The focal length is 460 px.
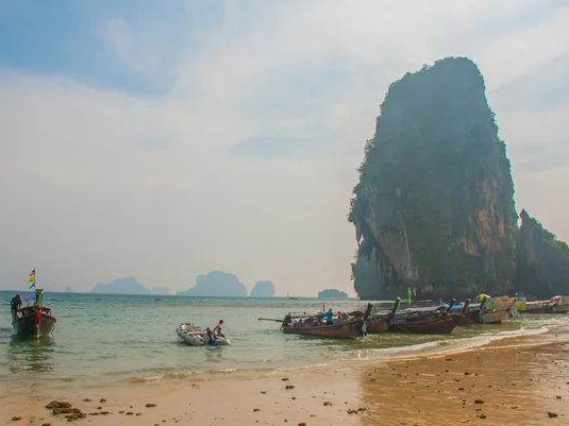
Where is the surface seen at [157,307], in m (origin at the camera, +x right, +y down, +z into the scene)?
(-18.44, 13.80, 66.58)

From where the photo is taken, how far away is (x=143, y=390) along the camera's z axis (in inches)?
416

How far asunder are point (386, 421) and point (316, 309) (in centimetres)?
6459

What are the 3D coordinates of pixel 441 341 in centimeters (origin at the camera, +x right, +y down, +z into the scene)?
(753, 615, 2169)

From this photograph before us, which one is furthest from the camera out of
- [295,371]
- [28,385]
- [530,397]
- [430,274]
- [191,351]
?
[430,274]

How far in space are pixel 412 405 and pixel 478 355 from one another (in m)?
8.51

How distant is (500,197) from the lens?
3107 inches

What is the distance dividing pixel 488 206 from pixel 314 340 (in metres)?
61.2

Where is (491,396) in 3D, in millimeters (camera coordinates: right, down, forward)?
(4147, 3678, 9058)

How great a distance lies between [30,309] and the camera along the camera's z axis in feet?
69.1

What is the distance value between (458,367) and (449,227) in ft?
206

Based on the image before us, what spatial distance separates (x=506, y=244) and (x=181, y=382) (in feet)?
248

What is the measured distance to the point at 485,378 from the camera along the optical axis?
11.0 m

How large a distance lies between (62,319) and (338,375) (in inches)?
1230

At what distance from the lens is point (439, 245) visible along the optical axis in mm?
71679

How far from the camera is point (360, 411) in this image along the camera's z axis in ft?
26.4

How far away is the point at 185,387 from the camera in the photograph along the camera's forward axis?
10.9m

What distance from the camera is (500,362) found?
541 inches

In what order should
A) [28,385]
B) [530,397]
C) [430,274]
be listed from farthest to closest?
[430,274]
[28,385]
[530,397]

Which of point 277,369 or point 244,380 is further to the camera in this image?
point 277,369

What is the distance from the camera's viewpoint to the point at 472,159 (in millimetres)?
76229

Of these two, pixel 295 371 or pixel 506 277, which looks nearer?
pixel 295 371

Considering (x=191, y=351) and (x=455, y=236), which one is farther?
(x=455, y=236)
